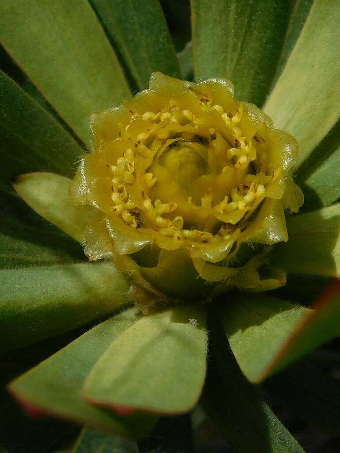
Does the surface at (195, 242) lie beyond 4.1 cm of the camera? yep
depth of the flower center 7.4 cm
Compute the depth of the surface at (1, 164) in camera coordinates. 8.1 cm
